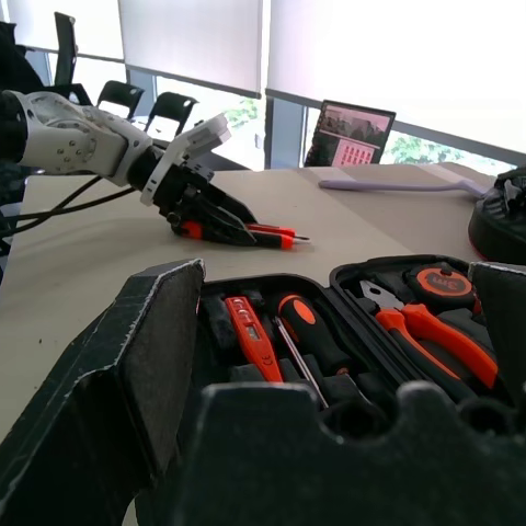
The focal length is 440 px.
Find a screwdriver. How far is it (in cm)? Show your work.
Location: (304, 322)
Edge pixels: (299, 346), (326, 327)
Apparent size = sqrt((326 - 299)**2 + (346 - 327)**2) = 33 px
True size ~ 2.2 cm
Depth = focal length * true size / apparent size = 440 * 2.2 / 33 = 29.3 cm
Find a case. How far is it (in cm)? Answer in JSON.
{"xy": [137, 413], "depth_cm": 6.1}
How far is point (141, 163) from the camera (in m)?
0.421
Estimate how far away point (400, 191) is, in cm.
68.7
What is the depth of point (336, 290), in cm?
33.1
